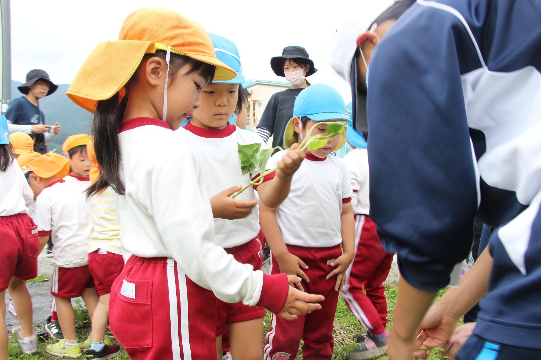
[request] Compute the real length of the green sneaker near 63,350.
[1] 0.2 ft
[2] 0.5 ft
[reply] 2
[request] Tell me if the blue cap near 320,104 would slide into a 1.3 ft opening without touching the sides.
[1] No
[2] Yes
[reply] 2
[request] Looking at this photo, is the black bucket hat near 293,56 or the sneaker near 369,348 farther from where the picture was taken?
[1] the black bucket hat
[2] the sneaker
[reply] 1
